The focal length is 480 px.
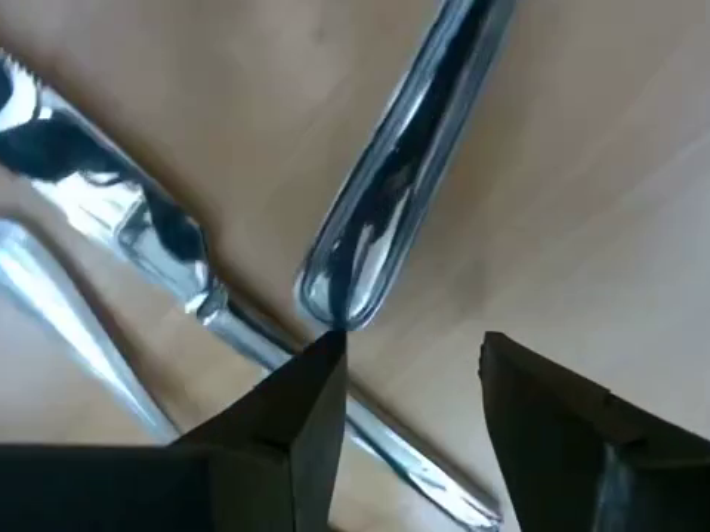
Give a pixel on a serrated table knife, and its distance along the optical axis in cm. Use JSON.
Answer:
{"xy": [99, 192], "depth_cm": 10.2}

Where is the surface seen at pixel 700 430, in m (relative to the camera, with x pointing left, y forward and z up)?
(-0.094, 0.128, -0.045)

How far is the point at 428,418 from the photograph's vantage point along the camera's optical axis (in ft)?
0.432

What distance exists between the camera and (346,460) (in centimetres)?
14.2

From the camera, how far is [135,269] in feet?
0.370

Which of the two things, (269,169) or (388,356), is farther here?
(388,356)

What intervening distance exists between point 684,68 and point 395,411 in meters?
0.100

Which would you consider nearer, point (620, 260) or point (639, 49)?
point (639, 49)

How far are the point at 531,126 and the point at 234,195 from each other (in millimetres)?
62

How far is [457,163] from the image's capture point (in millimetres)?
96

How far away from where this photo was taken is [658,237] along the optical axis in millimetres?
102

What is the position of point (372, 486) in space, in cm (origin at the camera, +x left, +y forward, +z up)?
(-0.5, 14.7, -6.8)

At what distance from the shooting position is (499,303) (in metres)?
0.112

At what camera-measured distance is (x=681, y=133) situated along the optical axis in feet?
0.299

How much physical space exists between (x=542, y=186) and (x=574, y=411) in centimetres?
4.9

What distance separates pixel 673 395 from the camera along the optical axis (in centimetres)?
12.3
